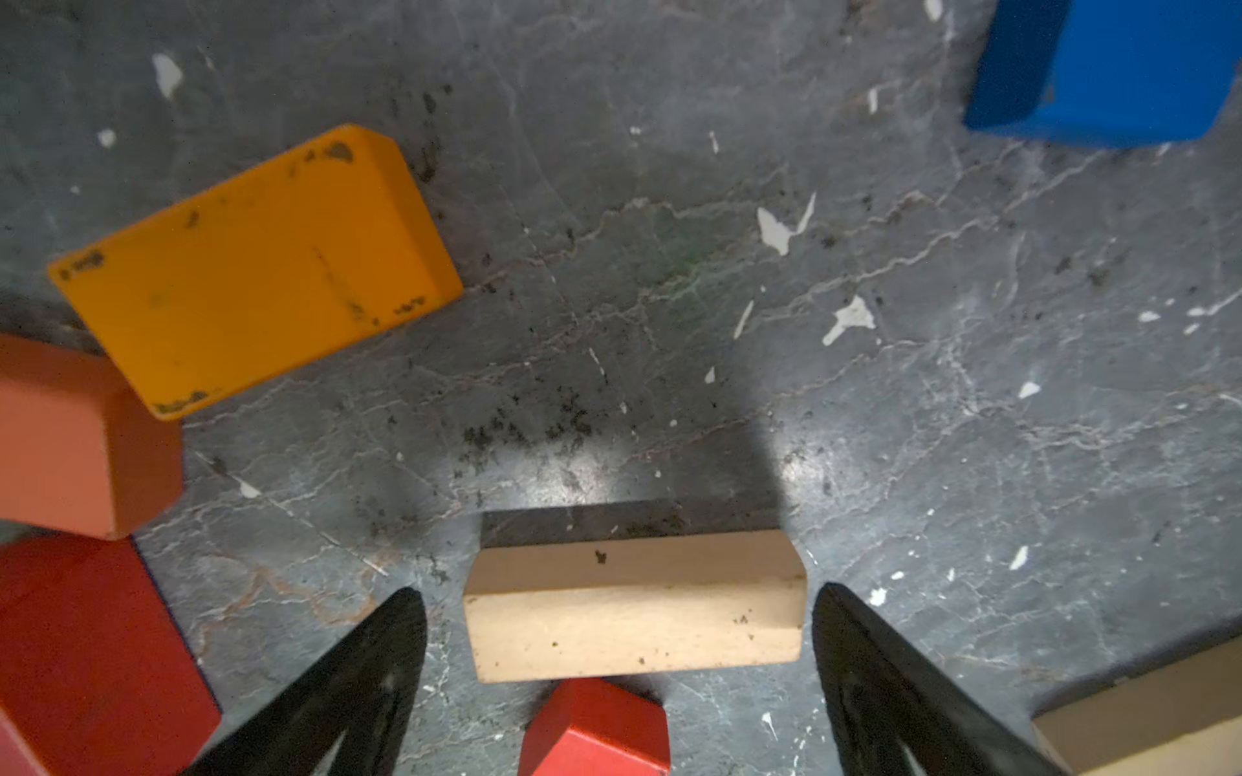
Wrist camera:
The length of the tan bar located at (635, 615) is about 0.075 meters.
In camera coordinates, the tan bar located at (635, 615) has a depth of 0.096 meters.
